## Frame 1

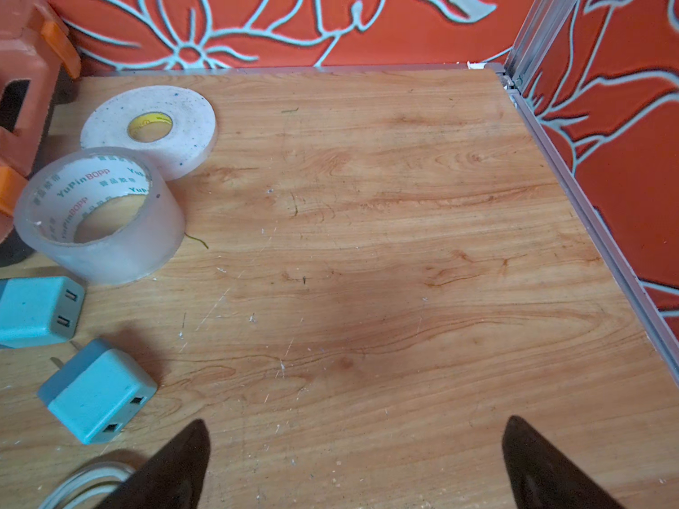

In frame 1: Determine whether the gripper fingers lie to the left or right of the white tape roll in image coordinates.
right

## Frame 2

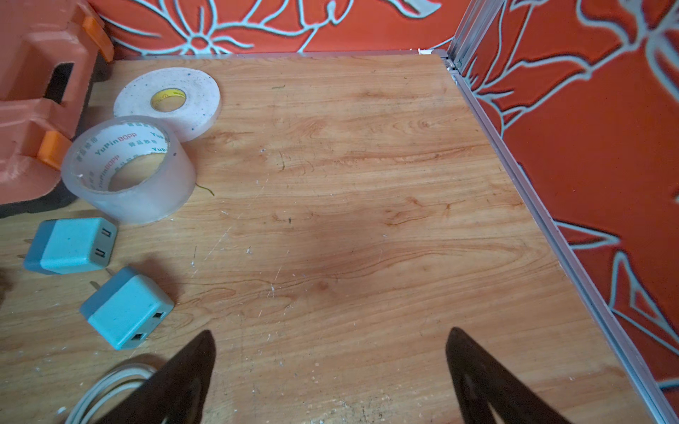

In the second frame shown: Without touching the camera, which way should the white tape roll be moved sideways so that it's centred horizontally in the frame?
right

